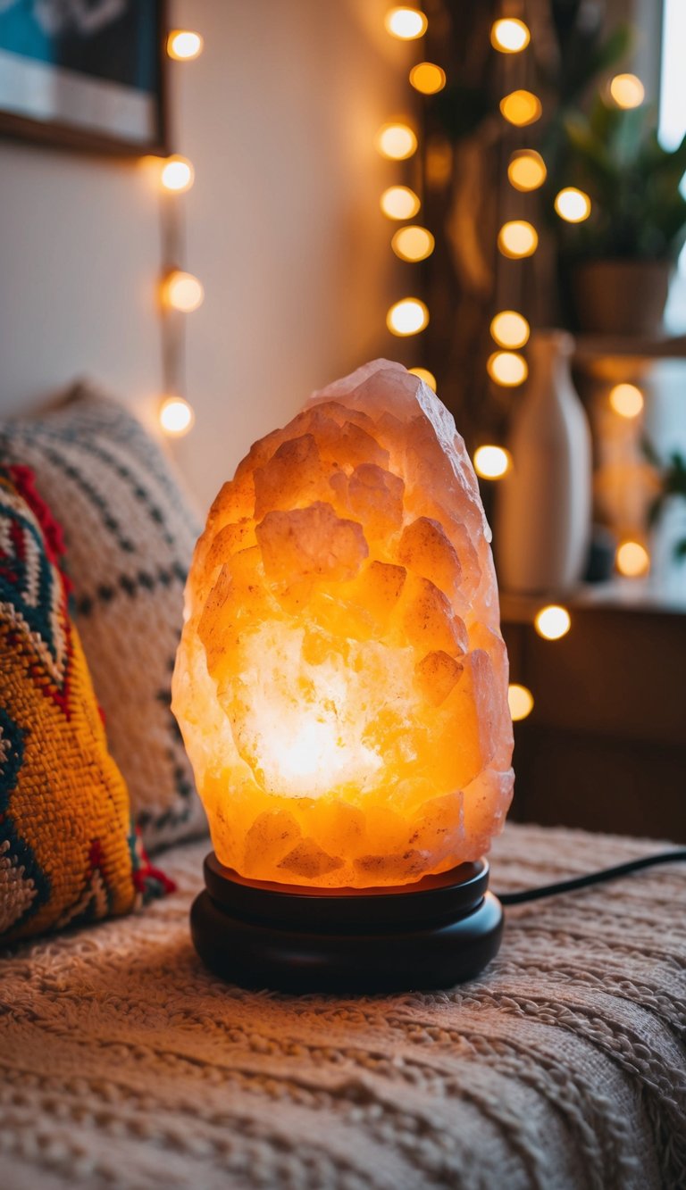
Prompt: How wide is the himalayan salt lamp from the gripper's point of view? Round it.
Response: Roughly 0.13 m

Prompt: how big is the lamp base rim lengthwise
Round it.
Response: Roughly 0.12 m

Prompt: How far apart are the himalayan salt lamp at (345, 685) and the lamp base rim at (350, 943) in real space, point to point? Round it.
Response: Roughly 0.10 m

